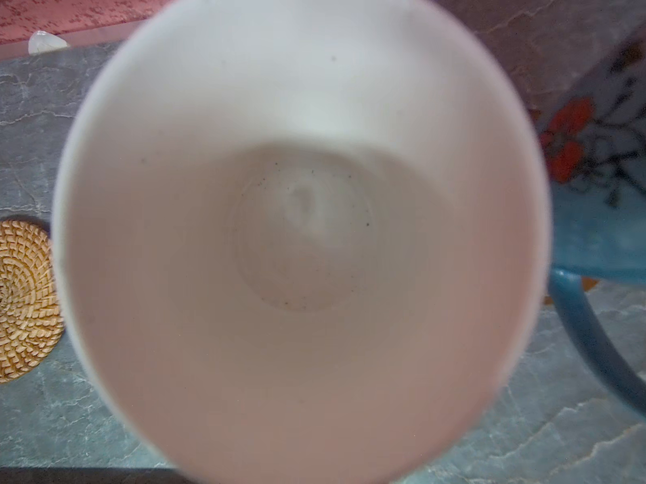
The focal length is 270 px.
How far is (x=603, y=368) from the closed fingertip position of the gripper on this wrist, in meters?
0.12

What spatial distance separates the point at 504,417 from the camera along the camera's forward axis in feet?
0.56

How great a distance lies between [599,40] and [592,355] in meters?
0.20

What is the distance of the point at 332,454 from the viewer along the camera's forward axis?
0.205 ft

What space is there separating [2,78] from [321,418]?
1.108 feet

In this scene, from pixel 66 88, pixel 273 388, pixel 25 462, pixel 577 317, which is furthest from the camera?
pixel 66 88

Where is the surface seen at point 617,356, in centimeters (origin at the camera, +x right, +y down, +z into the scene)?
(11.1, 4.1, 11.7)

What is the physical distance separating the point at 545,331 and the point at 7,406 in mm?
356

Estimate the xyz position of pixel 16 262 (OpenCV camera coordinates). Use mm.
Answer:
(-222, 14, 175)

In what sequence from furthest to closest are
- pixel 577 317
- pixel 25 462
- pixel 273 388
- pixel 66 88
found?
1. pixel 66 88
2. pixel 25 462
3. pixel 577 317
4. pixel 273 388

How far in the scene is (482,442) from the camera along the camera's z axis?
0.561ft

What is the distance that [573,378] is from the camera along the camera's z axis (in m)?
0.17

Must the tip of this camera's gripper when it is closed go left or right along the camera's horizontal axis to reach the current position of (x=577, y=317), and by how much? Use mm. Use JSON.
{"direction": "right", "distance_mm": 119}

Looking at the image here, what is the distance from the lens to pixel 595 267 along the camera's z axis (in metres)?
0.10

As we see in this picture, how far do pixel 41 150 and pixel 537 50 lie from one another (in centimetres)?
36.4

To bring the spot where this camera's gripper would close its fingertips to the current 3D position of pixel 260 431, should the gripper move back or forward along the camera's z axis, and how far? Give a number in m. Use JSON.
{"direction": "back", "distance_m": 0.028}

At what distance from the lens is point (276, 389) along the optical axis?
0.08 meters

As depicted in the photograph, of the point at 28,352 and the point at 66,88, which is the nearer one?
the point at 28,352

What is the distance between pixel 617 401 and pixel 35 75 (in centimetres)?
45.1

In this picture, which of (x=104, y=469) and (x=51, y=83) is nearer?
(x=104, y=469)

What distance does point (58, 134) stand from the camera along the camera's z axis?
0.621ft

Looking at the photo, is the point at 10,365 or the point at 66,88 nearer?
the point at 10,365

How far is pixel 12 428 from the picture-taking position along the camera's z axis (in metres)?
0.17

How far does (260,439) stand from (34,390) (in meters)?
0.22

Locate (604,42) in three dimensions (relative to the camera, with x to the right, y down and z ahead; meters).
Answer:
(0.180, -0.121, 0.193)

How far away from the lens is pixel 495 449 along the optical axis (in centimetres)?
17.1

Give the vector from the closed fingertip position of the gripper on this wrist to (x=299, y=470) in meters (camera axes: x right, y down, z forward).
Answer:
(0.006, -0.002, -0.036)
